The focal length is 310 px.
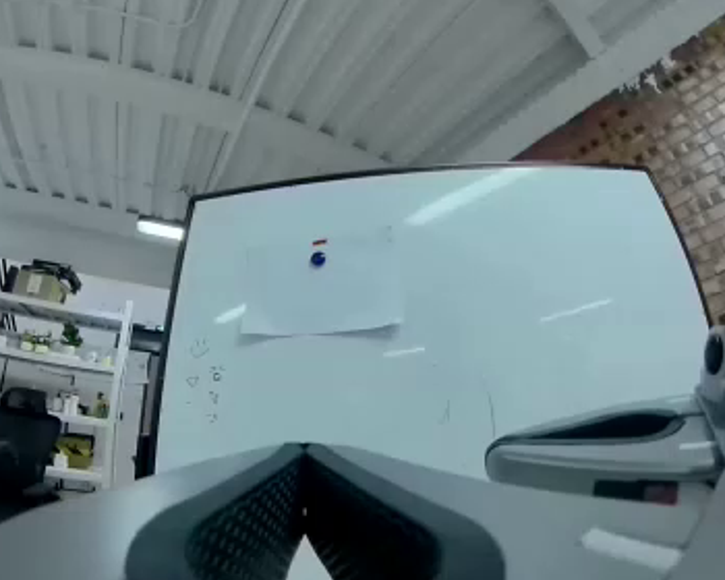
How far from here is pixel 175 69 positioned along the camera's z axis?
1305 mm

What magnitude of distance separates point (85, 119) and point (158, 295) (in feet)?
6.199

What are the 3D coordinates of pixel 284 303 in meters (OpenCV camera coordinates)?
(-0.144, 0.025, 0.568)

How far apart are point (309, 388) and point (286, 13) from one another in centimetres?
162.3

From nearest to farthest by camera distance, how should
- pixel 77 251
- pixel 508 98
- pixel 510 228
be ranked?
pixel 510 228
pixel 508 98
pixel 77 251

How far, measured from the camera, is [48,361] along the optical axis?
156.0 centimetres

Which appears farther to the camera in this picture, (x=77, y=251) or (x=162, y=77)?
(x=77, y=251)

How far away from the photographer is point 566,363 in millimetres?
514

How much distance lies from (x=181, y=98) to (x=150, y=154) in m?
0.691

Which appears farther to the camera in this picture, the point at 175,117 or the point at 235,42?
the point at 175,117

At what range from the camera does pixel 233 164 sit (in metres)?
2.040

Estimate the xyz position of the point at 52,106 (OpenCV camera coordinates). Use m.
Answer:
(-1.897, -1.205, 1.201)

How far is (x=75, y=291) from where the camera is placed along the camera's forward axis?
2090 mm

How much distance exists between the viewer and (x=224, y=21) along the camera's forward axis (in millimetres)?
1139

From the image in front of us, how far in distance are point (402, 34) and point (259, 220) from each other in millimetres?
1447

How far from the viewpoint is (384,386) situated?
0.511 m

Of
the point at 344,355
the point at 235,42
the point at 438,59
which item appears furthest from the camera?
the point at 438,59

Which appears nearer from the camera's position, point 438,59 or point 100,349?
point 438,59

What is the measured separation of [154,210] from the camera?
2421 mm

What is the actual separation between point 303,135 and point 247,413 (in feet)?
5.982

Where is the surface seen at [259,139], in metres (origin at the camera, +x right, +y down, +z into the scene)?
(-0.613, -0.949, 1.760)

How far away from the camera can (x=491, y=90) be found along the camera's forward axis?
5.601 feet

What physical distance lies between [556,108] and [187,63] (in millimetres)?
1998
